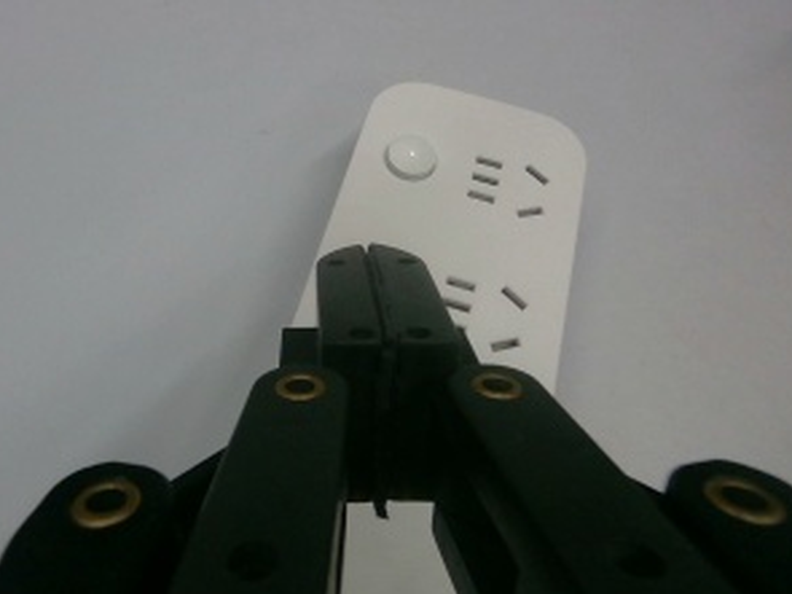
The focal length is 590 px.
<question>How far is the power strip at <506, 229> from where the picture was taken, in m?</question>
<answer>approximately 0.164 metres</answer>
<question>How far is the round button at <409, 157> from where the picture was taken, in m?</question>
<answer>approximately 0.170 metres</answer>
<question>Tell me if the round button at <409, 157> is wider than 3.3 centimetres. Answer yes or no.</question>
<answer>no</answer>
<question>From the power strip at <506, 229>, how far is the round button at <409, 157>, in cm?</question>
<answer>approximately 3.5 centimetres</answer>
